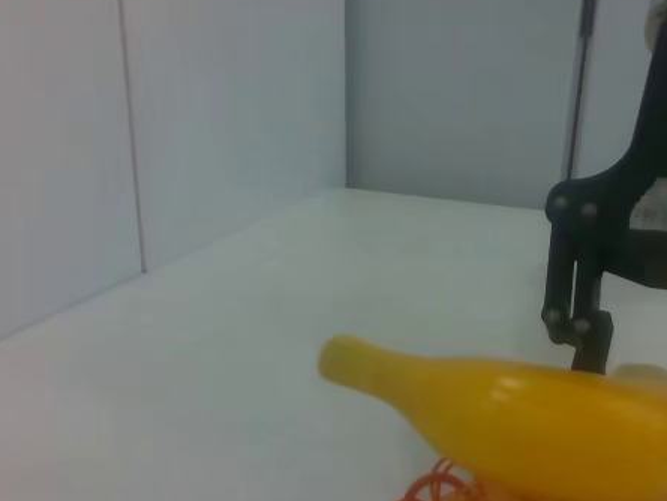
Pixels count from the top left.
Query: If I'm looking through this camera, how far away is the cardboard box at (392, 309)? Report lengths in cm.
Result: Not in the image
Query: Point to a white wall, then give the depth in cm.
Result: (3, 156), 59.2cm
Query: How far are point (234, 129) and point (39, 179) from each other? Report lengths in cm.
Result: 24.7
